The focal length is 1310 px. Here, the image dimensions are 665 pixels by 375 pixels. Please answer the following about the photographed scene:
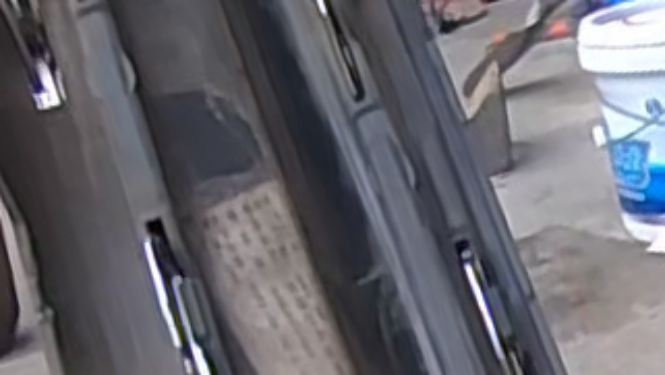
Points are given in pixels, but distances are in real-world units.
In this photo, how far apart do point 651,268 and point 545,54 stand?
138.3 cm

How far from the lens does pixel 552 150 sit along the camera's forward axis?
6.939ft

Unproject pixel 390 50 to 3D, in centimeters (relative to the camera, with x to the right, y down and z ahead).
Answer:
(1.2, -2.7, 26.6)

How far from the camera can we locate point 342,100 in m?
0.246

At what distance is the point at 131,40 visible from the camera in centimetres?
23.9

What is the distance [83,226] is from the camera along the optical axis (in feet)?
0.769

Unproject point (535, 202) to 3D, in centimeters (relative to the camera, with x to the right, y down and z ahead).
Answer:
(28.7, 2.0, 183.8)

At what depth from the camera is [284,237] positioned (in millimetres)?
230

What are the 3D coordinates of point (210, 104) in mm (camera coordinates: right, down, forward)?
(-21, -15, 238)

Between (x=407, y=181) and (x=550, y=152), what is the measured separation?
1905mm

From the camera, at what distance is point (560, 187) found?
6.113ft

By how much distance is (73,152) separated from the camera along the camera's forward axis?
240 mm

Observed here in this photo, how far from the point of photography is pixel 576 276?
1.493 m

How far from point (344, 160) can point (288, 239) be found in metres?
0.023

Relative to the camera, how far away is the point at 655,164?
1513 mm
